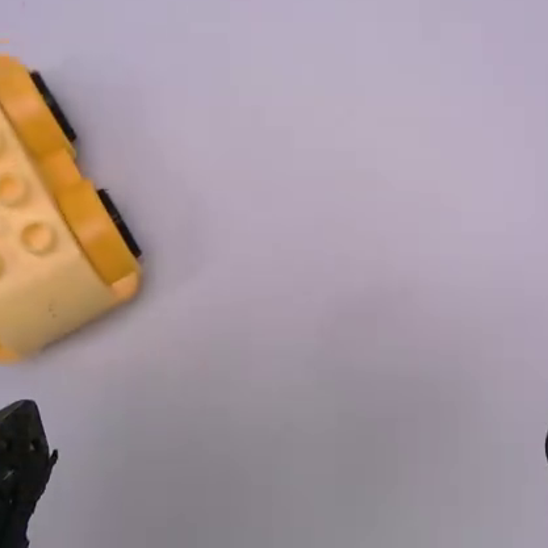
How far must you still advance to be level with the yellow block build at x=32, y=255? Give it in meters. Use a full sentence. Ignoring sideways offset, the yellow block build at x=32, y=255 is ahead of the fingertips along the gripper's axis by 0.058 m.
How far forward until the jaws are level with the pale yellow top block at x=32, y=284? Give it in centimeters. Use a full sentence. The approach depth from the fingertips to the pale yellow top block at x=32, y=284 is about 5.5 cm.
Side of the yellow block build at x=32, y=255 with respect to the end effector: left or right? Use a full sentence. The yellow block build at x=32, y=255 lies to the gripper's left.
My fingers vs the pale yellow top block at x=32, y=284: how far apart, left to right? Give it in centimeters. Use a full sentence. For the fingers to line up with the pale yellow top block at x=32, y=284, the hand should shift 7.6 cm left.
